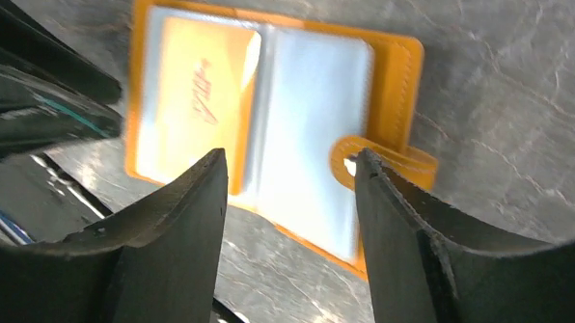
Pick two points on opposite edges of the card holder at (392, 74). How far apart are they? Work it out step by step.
True span ≈ 9.9 cm
Opposite edges: (263, 216), (296, 19)
Apparent span = √((296 − 263)² + (216 − 19)²) = 200 px
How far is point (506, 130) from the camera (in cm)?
17.8
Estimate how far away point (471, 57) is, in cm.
17.8
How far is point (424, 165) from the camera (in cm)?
18.8
